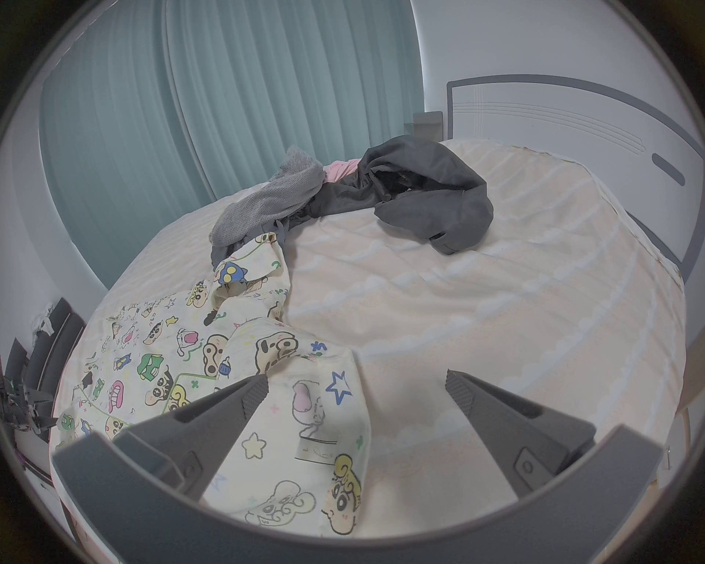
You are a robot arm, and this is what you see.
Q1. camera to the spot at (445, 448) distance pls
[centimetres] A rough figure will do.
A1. 9 centimeters

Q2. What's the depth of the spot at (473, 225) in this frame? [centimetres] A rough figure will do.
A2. 20 centimeters

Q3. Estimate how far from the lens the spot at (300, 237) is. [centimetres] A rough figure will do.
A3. 34 centimeters

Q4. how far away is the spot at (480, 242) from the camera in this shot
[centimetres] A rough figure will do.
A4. 24 centimeters

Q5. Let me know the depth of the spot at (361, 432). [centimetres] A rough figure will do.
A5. 11 centimeters

